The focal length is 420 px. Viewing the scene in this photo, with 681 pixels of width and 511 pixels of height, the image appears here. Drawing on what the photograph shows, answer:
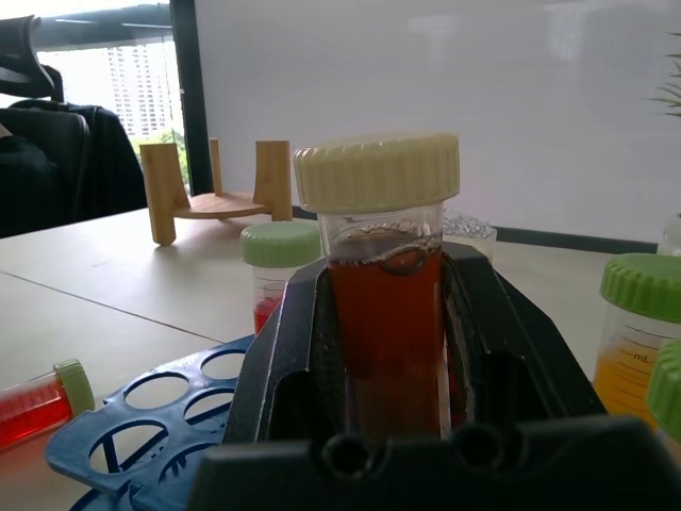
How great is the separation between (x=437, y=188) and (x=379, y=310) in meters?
0.025

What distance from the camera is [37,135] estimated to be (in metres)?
0.870

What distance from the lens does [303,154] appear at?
0.075 m

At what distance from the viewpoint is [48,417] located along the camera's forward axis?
204 mm

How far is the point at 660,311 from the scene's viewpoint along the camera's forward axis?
5.19 inches

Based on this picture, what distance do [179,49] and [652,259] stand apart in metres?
0.962

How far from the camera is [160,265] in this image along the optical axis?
47.5 centimetres

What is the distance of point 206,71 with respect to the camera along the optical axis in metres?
0.890

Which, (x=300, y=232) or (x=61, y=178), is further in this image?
(x=61, y=178)

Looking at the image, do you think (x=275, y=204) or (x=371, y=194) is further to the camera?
(x=275, y=204)

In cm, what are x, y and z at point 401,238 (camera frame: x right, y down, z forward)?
(1.2, -0.3, 7.7)

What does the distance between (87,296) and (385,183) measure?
0.399 meters

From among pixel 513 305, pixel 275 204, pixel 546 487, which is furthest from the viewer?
pixel 275 204

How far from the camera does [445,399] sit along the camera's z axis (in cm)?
9.1

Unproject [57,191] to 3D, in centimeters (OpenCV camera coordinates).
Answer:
(-59.2, -13.9, 87.2)

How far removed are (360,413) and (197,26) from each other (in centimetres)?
98.1

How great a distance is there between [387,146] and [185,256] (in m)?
0.478

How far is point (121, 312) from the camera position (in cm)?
35.6

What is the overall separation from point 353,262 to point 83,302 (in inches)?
14.57

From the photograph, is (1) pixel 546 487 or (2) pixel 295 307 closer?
(1) pixel 546 487

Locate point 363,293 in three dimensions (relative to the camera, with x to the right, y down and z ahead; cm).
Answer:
(0.5, 0.7, 8.1)

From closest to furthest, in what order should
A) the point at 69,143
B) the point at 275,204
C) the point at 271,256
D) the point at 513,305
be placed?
the point at 513,305 < the point at 271,256 < the point at 275,204 < the point at 69,143

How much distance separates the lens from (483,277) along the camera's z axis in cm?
7.6
